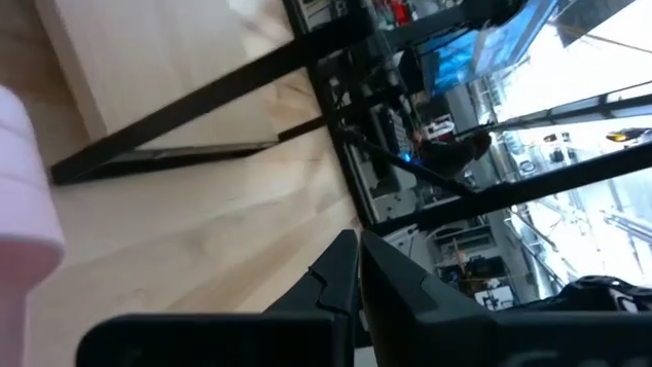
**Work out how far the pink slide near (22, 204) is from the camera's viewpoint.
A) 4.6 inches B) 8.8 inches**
A)

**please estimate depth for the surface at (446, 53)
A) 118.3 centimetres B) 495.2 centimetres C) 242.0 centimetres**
A)

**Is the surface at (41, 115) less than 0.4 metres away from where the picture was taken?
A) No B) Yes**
B)

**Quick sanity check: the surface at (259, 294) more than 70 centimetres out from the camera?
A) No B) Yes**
A)

